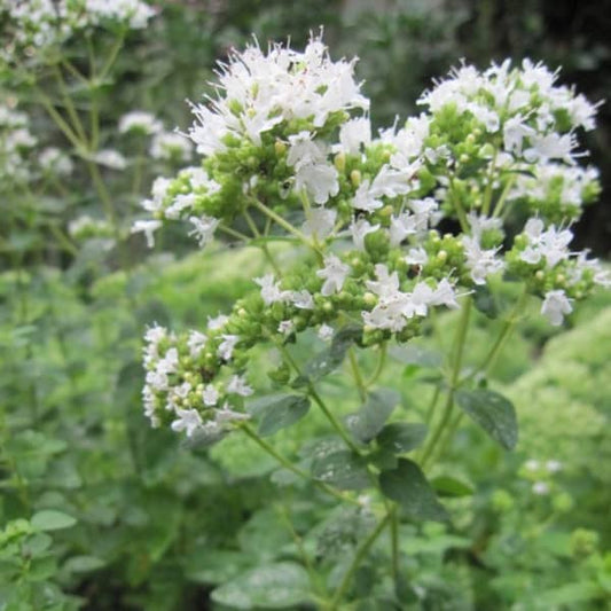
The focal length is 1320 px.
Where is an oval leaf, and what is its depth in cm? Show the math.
Location: (266, 588)
Edge pixels: (211, 595), (308, 581)
Size in pixels = √((308 − 211)² + (595 − 581)²) = 98 px
Physical size ≈ 1.7 cm
Distance from the camera = focal length × physical size ÷ size in pixels = 1320 × 1.7 ÷ 98 = 22.9 cm
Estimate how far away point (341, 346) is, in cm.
18.7
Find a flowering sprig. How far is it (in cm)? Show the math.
Location: (368, 252)
Edge pixels: (203, 436), (533, 64)
Size in pixels = √((533 − 203)² + (436 − 64)²) = 497 px
Physical size ≈ 7.2 cm
Distance from the camera = focal length × physical size ÷ size in pixels = 1320 × 7.2 ÷ 497 = 19.1 cm
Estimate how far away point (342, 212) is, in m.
0.18
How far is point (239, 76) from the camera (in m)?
0.18
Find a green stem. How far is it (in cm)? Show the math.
Location: (452, 382)
Edge pixels: (423, 467), (470, 298)
Size in pixels = √((470 − 423)² + (467 − 298)²) = 175 px
Physical size ≈ 2.8 cm
Distance from the camera = focal length × physical size ÷ size in pixels = 1320 × 2.8 ÷ 175 = 21.1 cm
